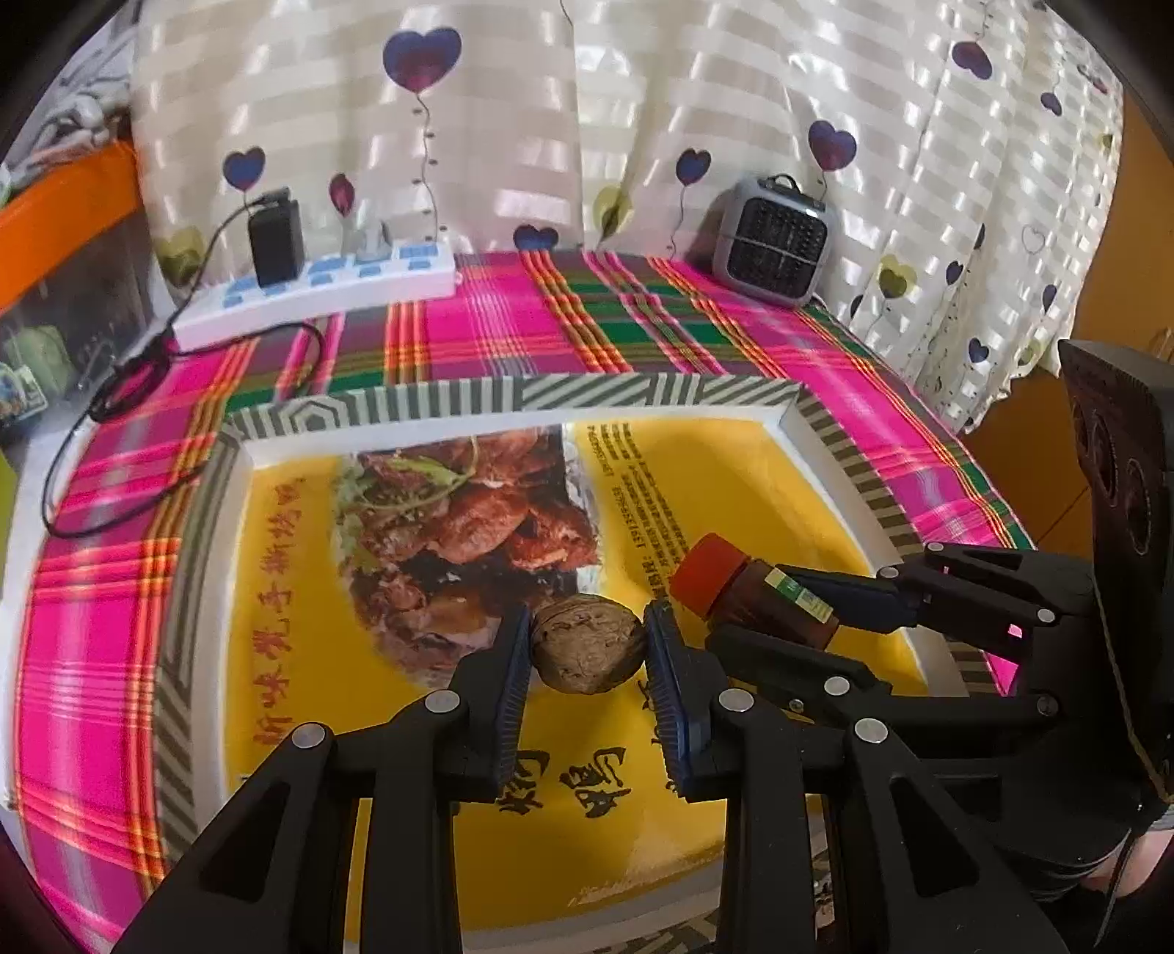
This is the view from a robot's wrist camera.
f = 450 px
Q: Putting the power strip and the red cap at x=715, y=561 in a lunchbox without changing their sideways order in the image, on which side does the power strip end up: right or left?
A: left
Q: If a robot used the red cap at x=715, y=561's position as its estimate of where the power strip is, which way would that estimate be off in the image, right or left?
A: right
Q: Suppose the red cap at x=715, y=561 were placed in the power strip's spot. Would it appear larger in the camera image than it does now?
A: no
